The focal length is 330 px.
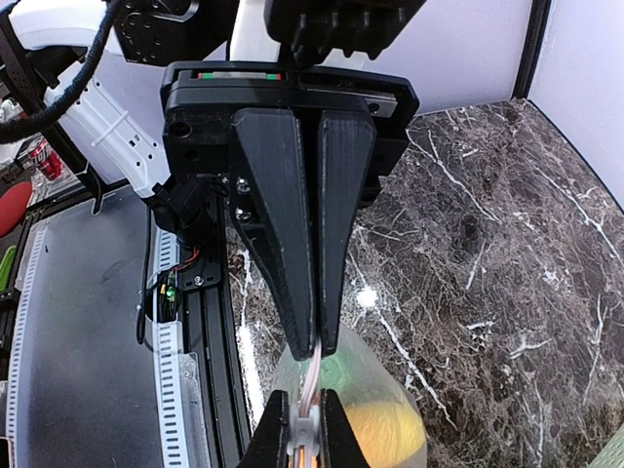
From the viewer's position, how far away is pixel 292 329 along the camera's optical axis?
0.099 meters

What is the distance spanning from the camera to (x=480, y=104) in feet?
2.019

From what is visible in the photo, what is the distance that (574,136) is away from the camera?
0.528 m

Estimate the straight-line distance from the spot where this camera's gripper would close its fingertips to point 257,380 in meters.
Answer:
0.332

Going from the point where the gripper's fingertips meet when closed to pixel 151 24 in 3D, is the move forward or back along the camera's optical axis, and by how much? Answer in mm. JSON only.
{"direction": "forward", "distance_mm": 64}

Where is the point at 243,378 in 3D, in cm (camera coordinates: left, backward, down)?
(7.6, -39.6, 18.4)

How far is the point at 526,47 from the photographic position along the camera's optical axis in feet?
1.789

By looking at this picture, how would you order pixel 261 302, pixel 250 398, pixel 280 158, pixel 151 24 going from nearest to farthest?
pixel 280 158 < pixel 151 24 < pixel 250 398 < pixel 261 302

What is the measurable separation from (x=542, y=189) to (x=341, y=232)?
55.8 centimetres

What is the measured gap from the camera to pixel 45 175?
0.690 metres

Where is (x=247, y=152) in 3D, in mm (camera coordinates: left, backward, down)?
(17, -98, -25)

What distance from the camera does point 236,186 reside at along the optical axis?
123 mm

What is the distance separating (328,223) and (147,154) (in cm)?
35.7

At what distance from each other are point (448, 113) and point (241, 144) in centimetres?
64.3

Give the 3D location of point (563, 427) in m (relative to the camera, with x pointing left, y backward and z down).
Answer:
(-0.328, -0.282, 0.243)

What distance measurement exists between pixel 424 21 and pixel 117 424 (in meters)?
0.832

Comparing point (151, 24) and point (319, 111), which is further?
point (151, 24)

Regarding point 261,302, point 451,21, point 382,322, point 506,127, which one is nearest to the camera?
point 382,322

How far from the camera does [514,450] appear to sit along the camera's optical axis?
286 millimetres

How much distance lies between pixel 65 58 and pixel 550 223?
717 millimetres

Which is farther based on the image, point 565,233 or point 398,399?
point 565,233

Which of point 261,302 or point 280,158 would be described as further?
point 261,302

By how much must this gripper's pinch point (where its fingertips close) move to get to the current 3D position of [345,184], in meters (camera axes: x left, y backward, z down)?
(-0.013, -0.009, -0.067)

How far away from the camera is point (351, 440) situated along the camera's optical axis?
6.6 cm

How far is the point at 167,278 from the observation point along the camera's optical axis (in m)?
0.495

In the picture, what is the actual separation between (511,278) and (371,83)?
409 millimetres

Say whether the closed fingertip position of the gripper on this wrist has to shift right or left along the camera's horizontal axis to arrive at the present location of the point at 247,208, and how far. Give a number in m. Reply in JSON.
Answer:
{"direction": "left", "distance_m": 0.023}
